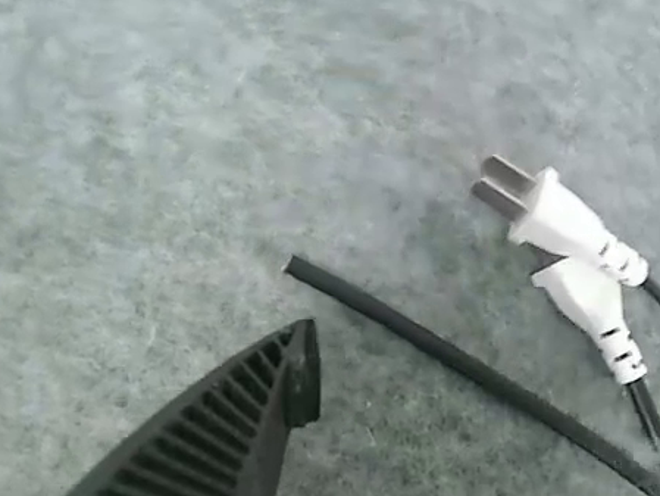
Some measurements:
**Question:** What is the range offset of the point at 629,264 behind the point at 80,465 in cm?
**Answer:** I'd say 2.6 cm.

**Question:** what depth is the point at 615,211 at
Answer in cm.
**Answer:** Maybe 19.0 cm.

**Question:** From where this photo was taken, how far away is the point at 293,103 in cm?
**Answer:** About 17.8 cm from the camera.

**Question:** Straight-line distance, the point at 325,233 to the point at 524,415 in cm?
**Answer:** Just about 6.7 cm.

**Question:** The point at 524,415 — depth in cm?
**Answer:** Looks like 16.4 cm.

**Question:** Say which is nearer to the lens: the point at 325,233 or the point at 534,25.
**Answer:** Pretty sure it's the point at 325,233.

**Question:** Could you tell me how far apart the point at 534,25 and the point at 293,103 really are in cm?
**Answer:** I'd say 8.6 cm.

